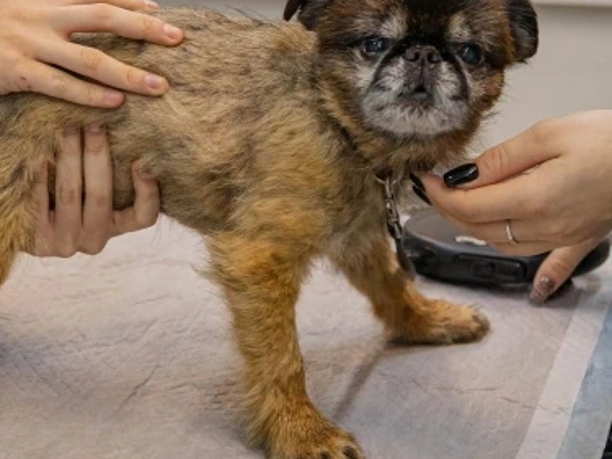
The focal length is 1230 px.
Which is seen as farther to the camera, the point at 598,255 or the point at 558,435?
the point at 598,255

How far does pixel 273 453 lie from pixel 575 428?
0.36m

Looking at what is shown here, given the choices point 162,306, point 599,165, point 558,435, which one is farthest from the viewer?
point 162,306

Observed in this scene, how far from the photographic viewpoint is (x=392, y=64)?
4.64 ft

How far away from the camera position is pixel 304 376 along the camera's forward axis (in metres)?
1.48

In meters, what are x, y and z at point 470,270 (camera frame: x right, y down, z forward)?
(0.24, 0.06, 1.81)

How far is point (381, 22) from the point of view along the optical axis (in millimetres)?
1436

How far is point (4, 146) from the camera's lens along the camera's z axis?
58.3 inches

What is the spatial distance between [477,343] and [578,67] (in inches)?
60.1

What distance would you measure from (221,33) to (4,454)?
0.61 meters

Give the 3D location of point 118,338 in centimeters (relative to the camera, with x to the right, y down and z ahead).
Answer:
(-25, 15, 165)

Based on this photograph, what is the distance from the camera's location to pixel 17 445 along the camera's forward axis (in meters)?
1.38

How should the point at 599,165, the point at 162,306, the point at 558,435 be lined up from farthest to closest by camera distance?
the point at 162,306 → the point at 558,435 → the point at 599,165

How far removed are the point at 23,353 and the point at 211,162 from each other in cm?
36

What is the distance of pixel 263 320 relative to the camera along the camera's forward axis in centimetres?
144

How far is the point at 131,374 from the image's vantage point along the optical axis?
5.09 ft

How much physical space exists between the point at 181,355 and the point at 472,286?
0.47 m

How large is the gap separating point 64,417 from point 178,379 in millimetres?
163

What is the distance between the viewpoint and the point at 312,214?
147 centimetres

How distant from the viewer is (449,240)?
1.86 m

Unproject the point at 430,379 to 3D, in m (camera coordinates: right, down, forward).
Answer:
(0.16, 0.19, 1.57)

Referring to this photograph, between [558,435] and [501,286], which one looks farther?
[501,286]

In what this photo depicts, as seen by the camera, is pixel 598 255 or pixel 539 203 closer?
pixel 539 203
